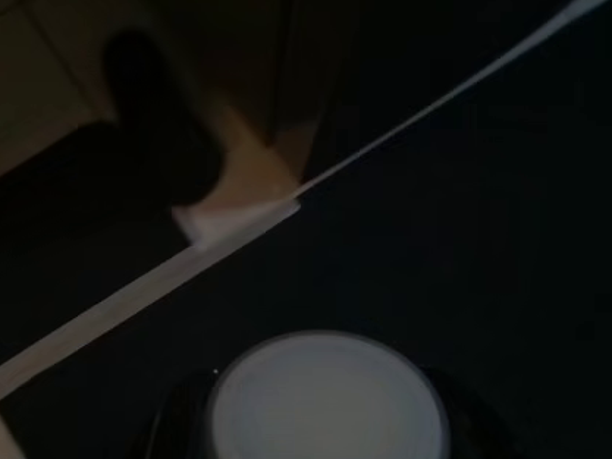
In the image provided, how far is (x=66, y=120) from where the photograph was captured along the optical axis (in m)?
0.58

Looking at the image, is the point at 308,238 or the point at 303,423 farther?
the point at 308,238

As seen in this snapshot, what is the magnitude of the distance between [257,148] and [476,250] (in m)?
0.23

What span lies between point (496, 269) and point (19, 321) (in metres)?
0.45

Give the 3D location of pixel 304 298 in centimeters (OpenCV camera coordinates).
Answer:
(-0.2, 6.4, 55.2)

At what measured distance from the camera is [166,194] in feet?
1.86

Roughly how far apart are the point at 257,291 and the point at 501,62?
0.33 metres

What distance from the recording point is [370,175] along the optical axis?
58.1cm

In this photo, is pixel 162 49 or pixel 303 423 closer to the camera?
pixel 303 423

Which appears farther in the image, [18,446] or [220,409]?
[18,446]

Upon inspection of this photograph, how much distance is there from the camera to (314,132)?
17.76 inches

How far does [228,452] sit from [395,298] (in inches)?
19.22

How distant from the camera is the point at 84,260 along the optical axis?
546mm

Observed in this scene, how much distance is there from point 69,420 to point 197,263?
7.13 inches

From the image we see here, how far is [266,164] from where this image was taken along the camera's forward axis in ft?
1.90

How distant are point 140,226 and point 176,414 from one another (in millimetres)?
491

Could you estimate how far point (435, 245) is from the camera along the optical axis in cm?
57.0

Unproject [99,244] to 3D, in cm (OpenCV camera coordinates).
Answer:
(-19.6, 1.4, 55.0)

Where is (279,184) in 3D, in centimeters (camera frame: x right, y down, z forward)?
(-2.6, -4.3, 57.5)

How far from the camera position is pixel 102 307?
0.54 metres

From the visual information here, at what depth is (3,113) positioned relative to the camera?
0.57m
